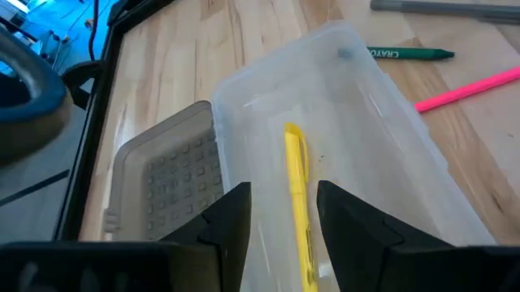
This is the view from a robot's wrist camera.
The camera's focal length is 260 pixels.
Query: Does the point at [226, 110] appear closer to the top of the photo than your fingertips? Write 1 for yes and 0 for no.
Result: 1
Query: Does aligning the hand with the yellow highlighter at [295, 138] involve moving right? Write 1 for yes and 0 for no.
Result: 1
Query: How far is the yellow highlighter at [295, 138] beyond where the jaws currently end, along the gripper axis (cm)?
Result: approx. 10.4 cm
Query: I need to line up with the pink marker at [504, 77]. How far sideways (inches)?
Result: 5.8 in to the right
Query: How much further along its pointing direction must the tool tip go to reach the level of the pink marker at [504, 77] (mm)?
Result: approx. 77 mm
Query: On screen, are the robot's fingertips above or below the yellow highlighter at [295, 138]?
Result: below
